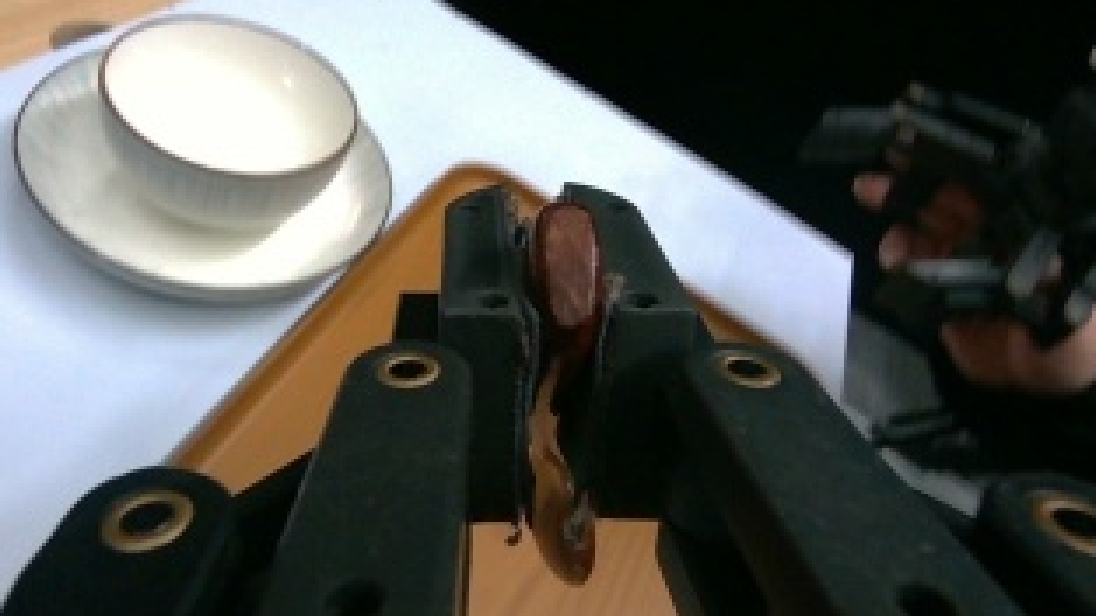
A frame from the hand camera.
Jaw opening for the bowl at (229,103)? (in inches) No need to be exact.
4 in

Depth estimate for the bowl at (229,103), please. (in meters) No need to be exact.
0.39 m

